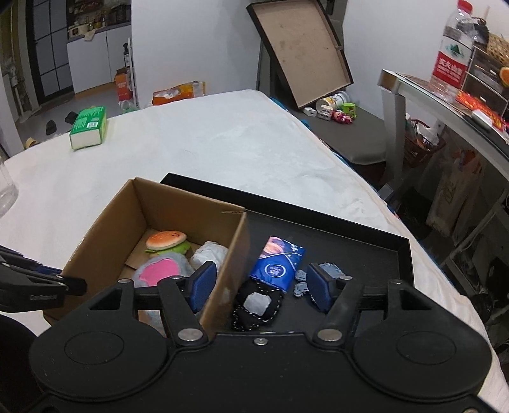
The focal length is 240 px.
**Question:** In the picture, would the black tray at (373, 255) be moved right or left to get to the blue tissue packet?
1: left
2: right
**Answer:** 1

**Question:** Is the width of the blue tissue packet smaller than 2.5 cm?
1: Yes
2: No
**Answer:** 2

